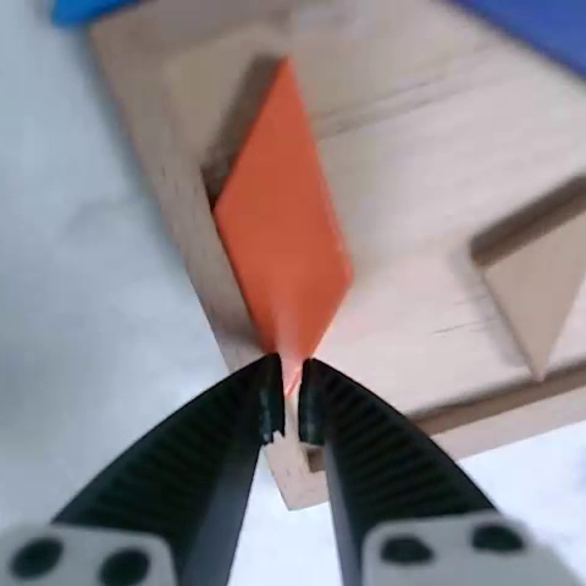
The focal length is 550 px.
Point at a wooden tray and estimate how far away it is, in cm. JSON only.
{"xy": [446, 125], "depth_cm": 12.6}
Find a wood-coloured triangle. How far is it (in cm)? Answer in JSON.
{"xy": [535, 269], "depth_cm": 13.1}
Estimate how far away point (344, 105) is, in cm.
12.3
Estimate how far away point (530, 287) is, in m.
0.132
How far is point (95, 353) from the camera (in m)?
0.142
